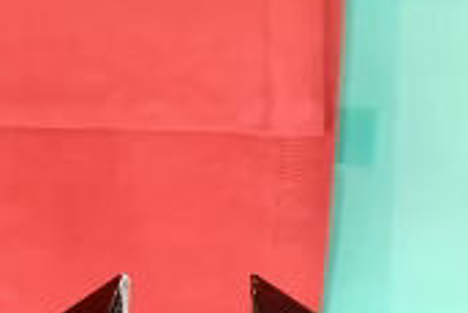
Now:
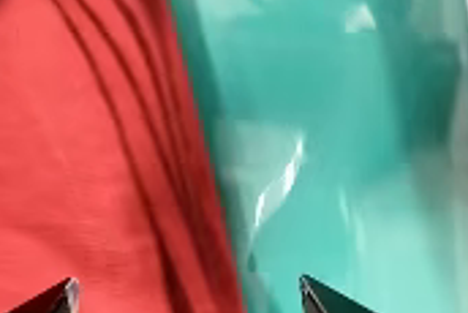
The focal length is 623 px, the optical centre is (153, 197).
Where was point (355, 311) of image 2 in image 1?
on the gripper
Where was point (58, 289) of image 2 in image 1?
on the gripper
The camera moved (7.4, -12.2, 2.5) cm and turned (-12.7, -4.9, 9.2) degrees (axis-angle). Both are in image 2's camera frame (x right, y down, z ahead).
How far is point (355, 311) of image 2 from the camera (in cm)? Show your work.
Same point in image 1: it moves with the camera, so can't triangulate
Estimated depth ≈ 13.9 cm
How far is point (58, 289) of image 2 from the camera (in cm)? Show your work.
Same point in image 1: it moves with the camera, so can't triangulate
Estimated depth ≈ 15.9 cm
